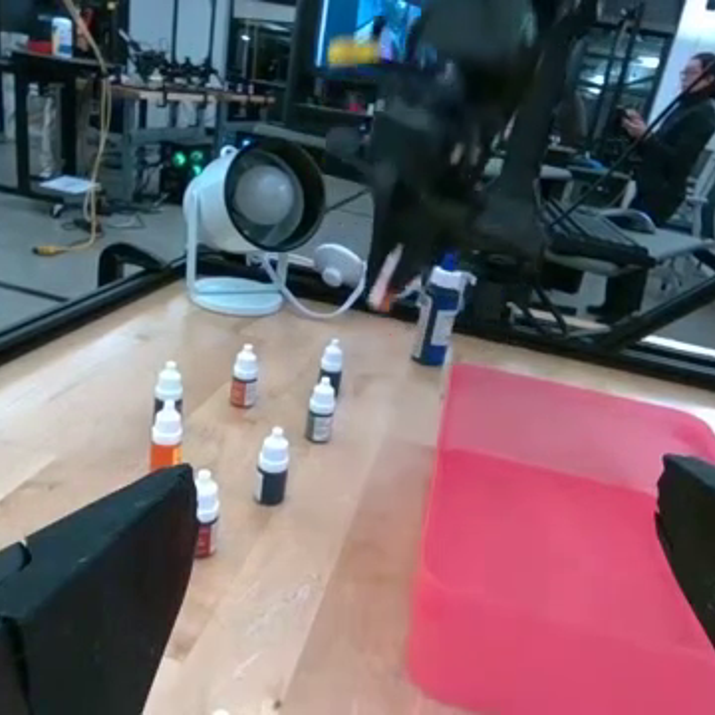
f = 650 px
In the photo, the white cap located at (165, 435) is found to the left of the gripper.
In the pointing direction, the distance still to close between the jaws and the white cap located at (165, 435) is 9.7 inches.
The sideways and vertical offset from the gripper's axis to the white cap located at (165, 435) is 5.0 inches left and 4.5 inches down.
